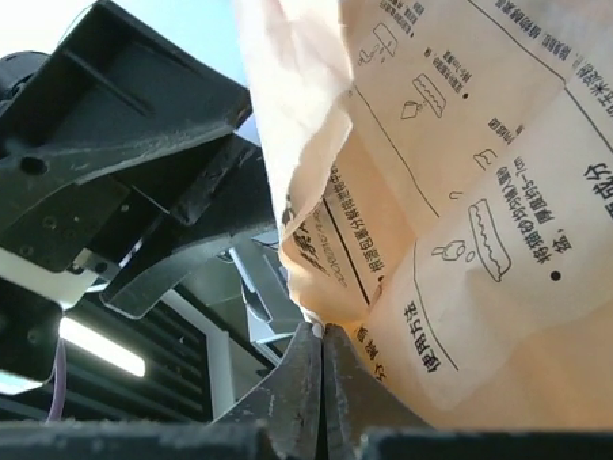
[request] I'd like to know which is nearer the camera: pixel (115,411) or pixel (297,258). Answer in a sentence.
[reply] That would be pixel (297,258).
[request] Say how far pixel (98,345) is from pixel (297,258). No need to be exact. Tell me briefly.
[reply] 310cm or so.
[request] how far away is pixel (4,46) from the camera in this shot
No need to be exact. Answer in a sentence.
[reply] The depth is 73cm.
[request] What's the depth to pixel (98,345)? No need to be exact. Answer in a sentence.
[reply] It's 295cm away.
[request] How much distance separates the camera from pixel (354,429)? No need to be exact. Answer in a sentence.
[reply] It's 7cm away.
